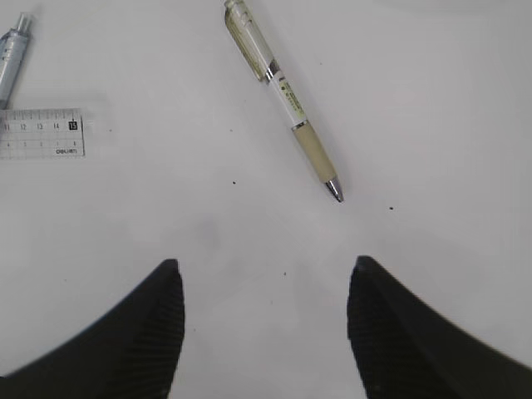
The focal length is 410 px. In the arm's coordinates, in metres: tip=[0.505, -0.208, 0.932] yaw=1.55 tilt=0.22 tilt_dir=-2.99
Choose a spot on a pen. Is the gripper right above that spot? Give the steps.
Pen: pixel (244, 31)
Going straight down, the gripper lands at: (267, 178)
Offset right in the image ≈ -0.013 m
Offset up in the image ≈ 0.088 m
Image right, in the arm's axes = (cos(yaw), sin(yaw)) = (cos(1.55), sin(1.55)) = (0.021, 1.000)
Image up, in the arm's axes = (-sin(yaw), cos(yaw)) = (-1.000, 0.021)
Move = offset right × image right + offset up × image up = -0.013 × (0.021, 1.000) + 0.088 × (-1.000, 0.021) = (-0.088, -0.011) m
Target = tip + move = (0.505, -0.208) + (-0.088, -0.011) = (0.417, -0.219) m
Distance to move = √((-0.088)² + (-0.011)²) = 0.089 m
Lined up (within 0.02 m)? 0.089 ≥ 0.02, so no
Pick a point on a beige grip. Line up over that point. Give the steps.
Beige grip: pixel (305, 135)
Going straight down, the gripper lands at: (267, 178)
Offset right in the image ≈ 0.023 m
Offset up in the image ≈ 0.028 m
Image right, in the arm's axes = (cos(yaw), sin(yaw)) = (cos(1.55), sin(1.55)) = (0.021, 1.000)
Image up, in the arm's axes = (-sin(yaw), cos(yaw)) = (-1.000, 0.021)
Move = offset right × image right + offset up × image up = 0.023 × (0.021, 1.000) + 0.028 × (-1.000, 0.021) = (-0.028, 0.024) m
Target = tip + move = (0.505, -0.208) + (-0.028, 0.024) = (0.477, -0.184) m
Distance to move = √((-0.028)² + 0.024²) = 0.037 m
Lined up to begin with (within 0.02 m)? 0.037 ≥ 0.02, so no
